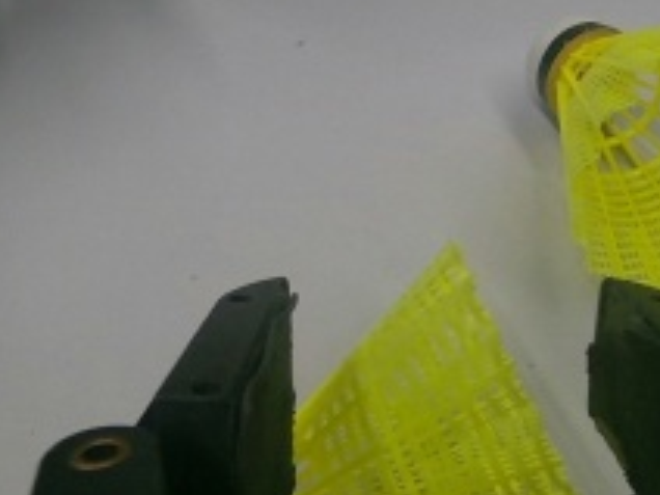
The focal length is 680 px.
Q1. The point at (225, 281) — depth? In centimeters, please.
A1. 17.8

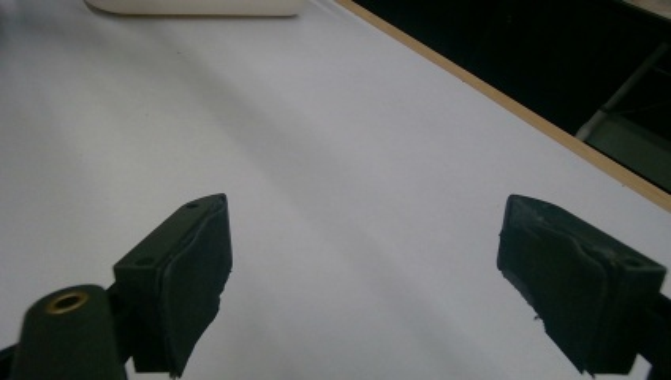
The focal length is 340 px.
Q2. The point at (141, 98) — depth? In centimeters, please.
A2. 24.5

